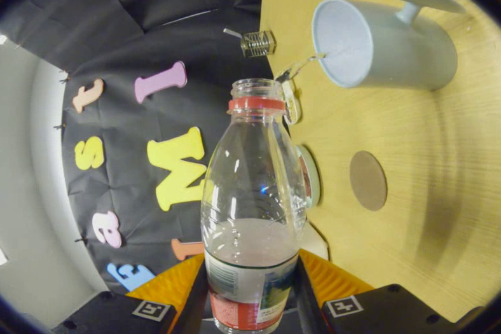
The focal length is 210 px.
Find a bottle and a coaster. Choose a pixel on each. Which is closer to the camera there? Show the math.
Bottle: at (251, 206), depth ≈ 9.8 cm
Coaster: at (367, 179), depth ≈ 34.4 cm
Compare the depths: 9.8 < 34.4
Closer to the camera: bottle
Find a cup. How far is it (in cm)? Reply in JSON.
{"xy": [388, 41], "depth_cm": 8.1}
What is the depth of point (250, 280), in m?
0.098
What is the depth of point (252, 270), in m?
0.097
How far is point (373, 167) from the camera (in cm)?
31.6
